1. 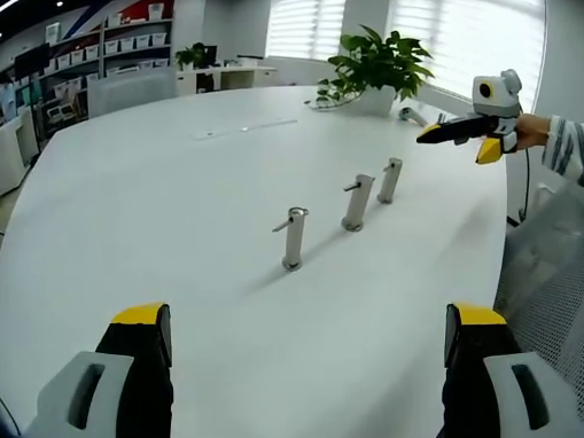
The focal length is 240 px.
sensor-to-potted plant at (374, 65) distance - 71.5 cm
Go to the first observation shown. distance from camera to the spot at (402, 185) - 38.8 cm
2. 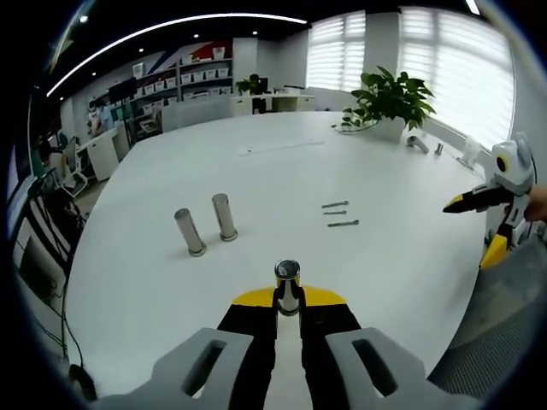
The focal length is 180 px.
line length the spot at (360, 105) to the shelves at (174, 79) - 504.4 cm
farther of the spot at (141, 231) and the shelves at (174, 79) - the shelves at (174, 79)
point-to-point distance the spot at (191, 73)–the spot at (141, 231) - 523.6 cm
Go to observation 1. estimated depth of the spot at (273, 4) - 297.2 cm
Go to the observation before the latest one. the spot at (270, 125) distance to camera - 58.7 cm
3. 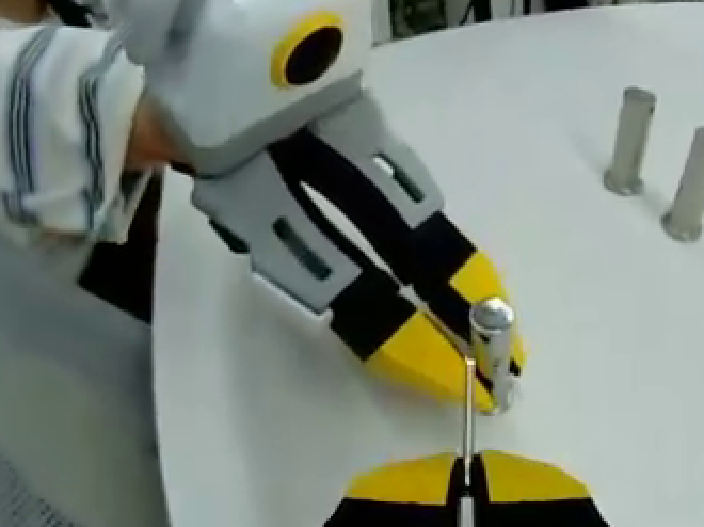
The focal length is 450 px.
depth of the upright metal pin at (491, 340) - 13.1 cm
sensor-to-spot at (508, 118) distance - 31.0 cm
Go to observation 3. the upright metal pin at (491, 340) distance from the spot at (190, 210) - 25.6 cm
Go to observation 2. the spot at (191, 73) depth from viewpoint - 329.4 cm
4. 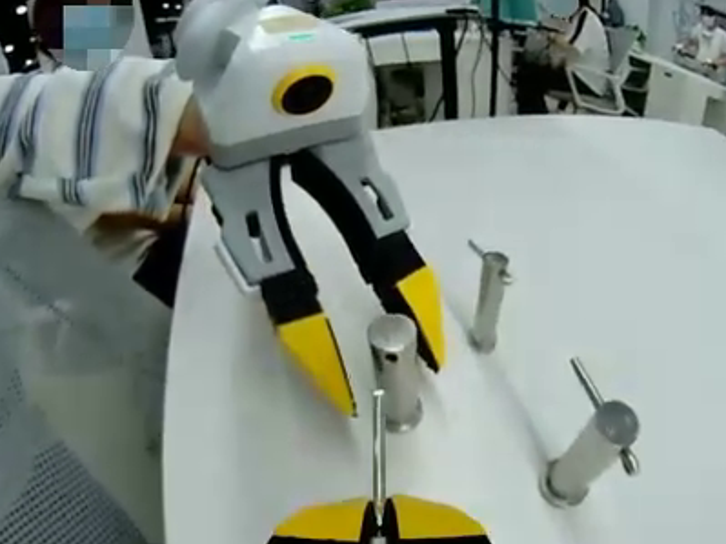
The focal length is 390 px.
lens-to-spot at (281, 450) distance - 18.2 cm
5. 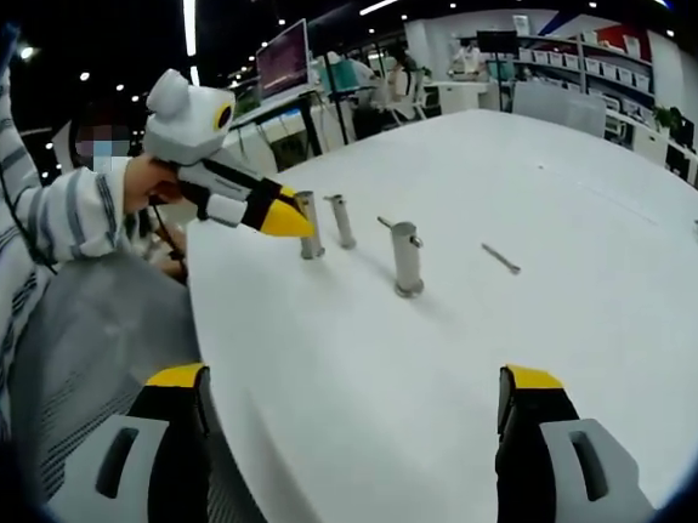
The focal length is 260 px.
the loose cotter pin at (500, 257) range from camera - 22.8 cm
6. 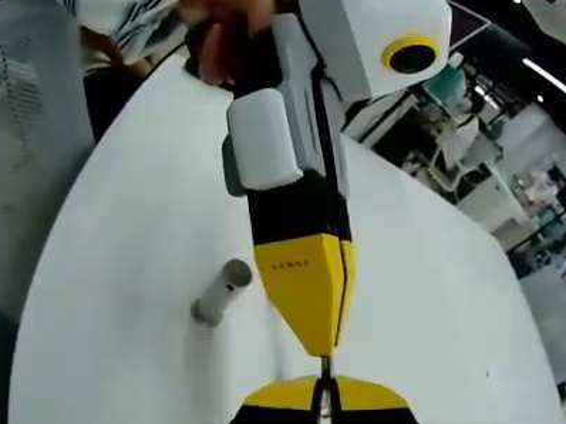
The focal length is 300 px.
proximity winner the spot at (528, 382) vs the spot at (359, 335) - the spot at (359, 335)
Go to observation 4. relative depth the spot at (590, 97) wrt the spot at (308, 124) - 160.2 cm
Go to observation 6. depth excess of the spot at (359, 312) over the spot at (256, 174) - 20.8 cm
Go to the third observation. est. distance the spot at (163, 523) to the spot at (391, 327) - 16.0 cm
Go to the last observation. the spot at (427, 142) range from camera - 213.6 cm
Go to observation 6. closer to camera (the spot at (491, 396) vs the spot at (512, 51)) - the spot at (491, 396)
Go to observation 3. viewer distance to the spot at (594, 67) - 34.6 cm
